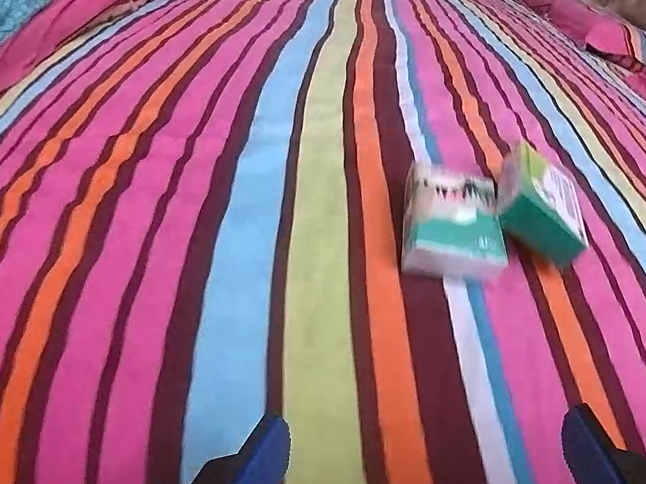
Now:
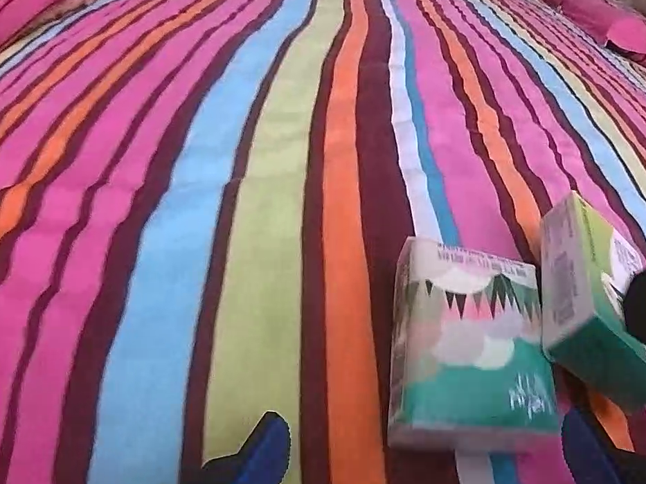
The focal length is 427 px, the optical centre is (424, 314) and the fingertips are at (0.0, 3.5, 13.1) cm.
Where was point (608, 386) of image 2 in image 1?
[544, 248]
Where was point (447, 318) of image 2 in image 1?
[436, 195]
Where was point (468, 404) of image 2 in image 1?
[448, 242]
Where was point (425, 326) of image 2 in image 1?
[423, 198]
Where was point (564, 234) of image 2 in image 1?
[512, 162]
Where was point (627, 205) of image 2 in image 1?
[576, 163]
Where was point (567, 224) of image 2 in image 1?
[514, 157]
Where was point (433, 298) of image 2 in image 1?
[428, 188]
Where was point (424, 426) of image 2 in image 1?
[420, 248]
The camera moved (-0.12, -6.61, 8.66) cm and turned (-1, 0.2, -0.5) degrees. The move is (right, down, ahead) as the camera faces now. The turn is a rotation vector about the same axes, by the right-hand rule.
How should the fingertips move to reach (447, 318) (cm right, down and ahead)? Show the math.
In image 1: (436, 195)
Lens distortion: small
With the camera's turn undone = (436, 195) rotated by (1, -0.2, 0.5) degrees = (436, 187)
Disparity in y = 187 - 318 = -131 px
Pixels from centre = 187 - 314 = -127 px
Depth = (focal length * move down - pixels from centre * move ahead) / disparity = (427 * (-6.61) - (-127) * 8.66) / (-131) = (-2822.47 - (-1099.82)) / (-131) = -1722.65 / (-131) = 13.2 cm
Right of the camera = (x - centre x) * depth / focal length = (447 - 424) * 13.2 / 427 = 0.7 cm
Down from the camera = (y - centre y) * depth / focal length = (318 - 314) * 13.2 / 427 = 0.1 cm
From the fingertips = (right, down, depth) - fingertips = (0.7, 0.1, 13.2) - (0.0, 3.5, 13.1) = (0.7, -3.4, 0.1) cm
Between the fingers? no
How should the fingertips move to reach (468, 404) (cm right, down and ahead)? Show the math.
In image 1: (448, 242)
Lens distortion: small
With the camera's turn undone = (448, 242) rotated by (1, -0.2, 0.5) degrees = (447, 235)
Disparity in y = 235 - 404 = -169 px
Pixels from centre = 235 - 314 = -79 px
Depth = (focal length * move down - pixels from centre * move ahead) / disparity = (427 * (-6.61) - (-79) * 8.66) / (-169) = (-2822.47 - (-684.14)) / (-169) = -2138.33 / (-169) = 12.7 cm
Right of the camera = (x - centre x) * depth / focal length = (468 - 424) * 12.7 / 427 = 1.3 cm
Down from the camera = (y - centre y) * depth / focal length = (404 - 314) * 12.7 / 427 = 2.7 cm
From the fingertips = (right, down, depth) - fingertips = (1.3, 2.7, 12.7) - (0.0, 3.5, 13.1) = (1.3, -0.8, -0.4) cm
Between the fingers? yes
